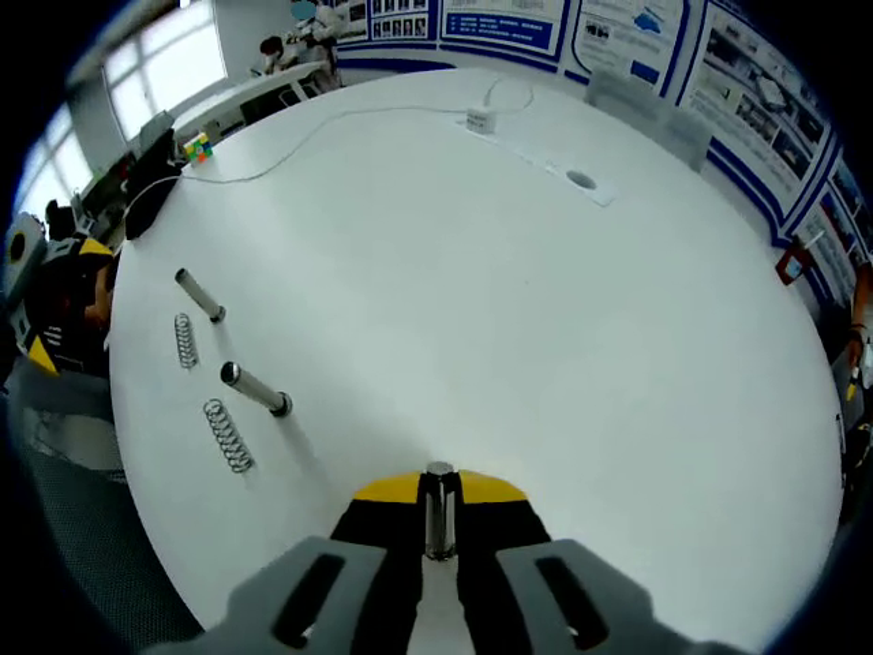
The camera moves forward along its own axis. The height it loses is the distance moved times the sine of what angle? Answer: 61 degrees
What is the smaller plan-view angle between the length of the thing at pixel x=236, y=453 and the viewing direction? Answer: 47 degrees
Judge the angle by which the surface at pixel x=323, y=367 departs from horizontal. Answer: 0 degrees
